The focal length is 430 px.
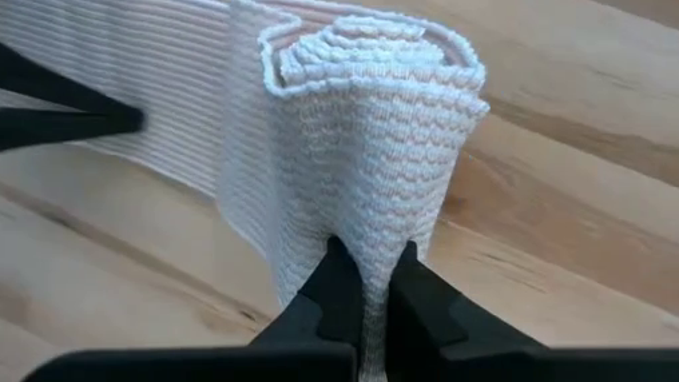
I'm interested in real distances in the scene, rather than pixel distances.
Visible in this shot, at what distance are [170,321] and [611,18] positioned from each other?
23.1 centimetres

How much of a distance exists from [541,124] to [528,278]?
61mm

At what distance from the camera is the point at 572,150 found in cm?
15.1

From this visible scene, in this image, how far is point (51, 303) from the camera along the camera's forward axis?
0.24 m

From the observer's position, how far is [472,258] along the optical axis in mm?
174

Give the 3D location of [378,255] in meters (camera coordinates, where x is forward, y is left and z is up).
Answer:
(0.087, -0.008, -0.013)

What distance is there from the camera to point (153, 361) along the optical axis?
1.37 inches

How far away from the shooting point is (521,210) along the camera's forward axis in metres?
0.16

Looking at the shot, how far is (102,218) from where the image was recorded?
212 mm

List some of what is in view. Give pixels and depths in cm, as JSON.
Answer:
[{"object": "roll", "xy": [358, 100], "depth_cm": 8.7}]

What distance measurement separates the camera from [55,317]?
248 mm

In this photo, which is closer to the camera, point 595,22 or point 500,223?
point 595,22

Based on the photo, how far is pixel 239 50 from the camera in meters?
0.16

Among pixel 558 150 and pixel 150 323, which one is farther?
pixel 150 323

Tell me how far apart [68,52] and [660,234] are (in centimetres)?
24.1

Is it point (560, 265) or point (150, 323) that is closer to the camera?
point (560, 265)

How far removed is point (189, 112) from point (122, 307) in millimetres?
124

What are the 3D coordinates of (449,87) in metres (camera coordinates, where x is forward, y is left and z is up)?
(0.087, -0.022, 0.021)
